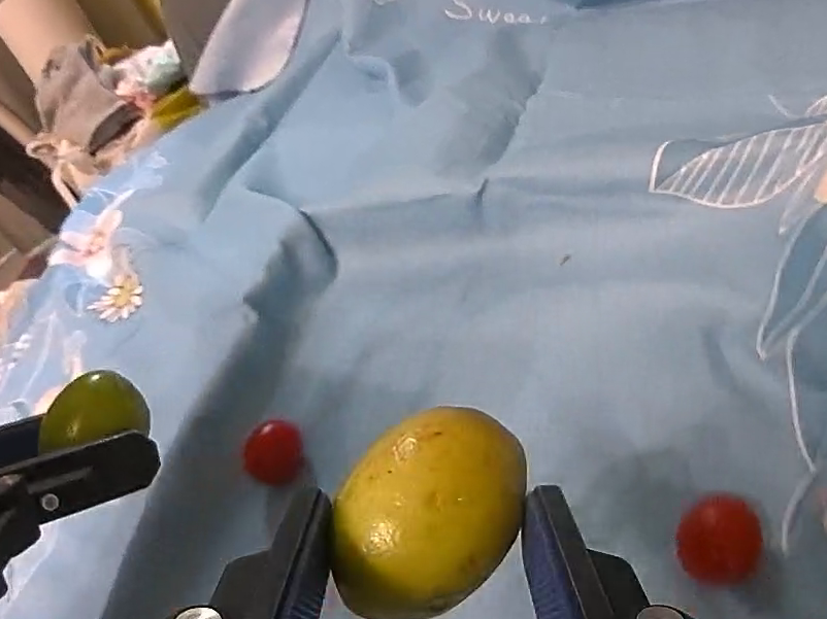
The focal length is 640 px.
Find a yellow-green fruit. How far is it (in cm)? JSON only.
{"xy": [430, 509], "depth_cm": 10.7}
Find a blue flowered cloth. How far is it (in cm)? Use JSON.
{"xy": [614, 179], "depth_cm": 27.9}
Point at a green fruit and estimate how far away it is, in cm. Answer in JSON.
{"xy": [98, 407], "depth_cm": 17.1}
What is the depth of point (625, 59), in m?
0.383
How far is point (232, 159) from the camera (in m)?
0.468
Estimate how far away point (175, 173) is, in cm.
50.7
